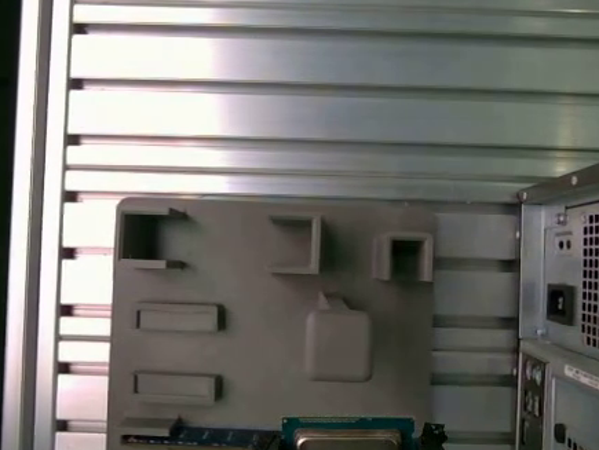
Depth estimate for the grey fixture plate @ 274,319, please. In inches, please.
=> Along the camera's viewing axis, the grey fixture plate @ 274,319 is 14.6 in out.
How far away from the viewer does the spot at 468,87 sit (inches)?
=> The camera's distance to the spot at 468,87 comes out to 15.1 in.
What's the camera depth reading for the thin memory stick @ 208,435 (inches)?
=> Relative to the camera, the thin memory stick @ 208,435 sits at a depth of 14.0 in.
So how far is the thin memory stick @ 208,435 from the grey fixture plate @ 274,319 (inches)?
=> The direct distance between the thin memory stick @ 208,435 and the grey fixture plate @ 274,319 works out to 3.4 in.
